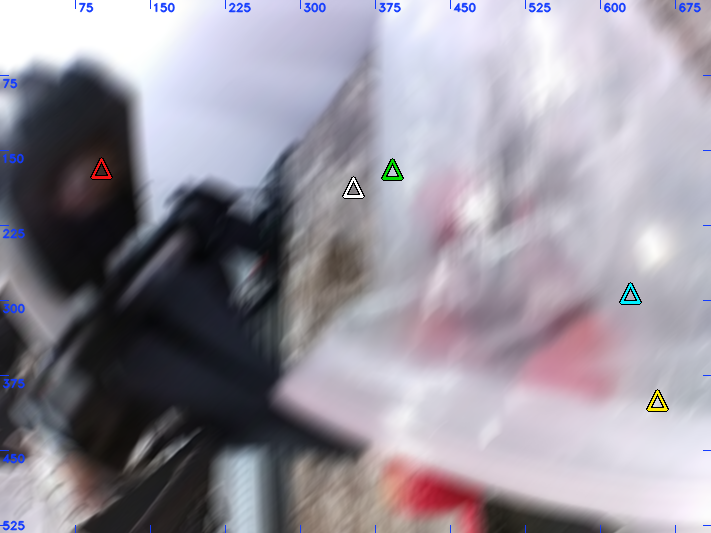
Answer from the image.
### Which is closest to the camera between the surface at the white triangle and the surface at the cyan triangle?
The surface at the cyan triangle.

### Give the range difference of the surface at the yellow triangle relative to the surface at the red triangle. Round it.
Approx. 3 cm.

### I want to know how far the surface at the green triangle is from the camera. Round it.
Approx. 30 cm.

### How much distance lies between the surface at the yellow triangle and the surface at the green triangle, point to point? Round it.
Approx. 25 cm.

